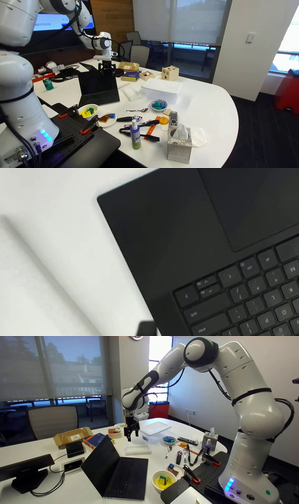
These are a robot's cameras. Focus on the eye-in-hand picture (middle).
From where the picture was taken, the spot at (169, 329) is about 36.7 cm away.
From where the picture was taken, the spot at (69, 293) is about 36.9 cm away.
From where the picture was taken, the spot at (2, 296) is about 36.5 cm away.
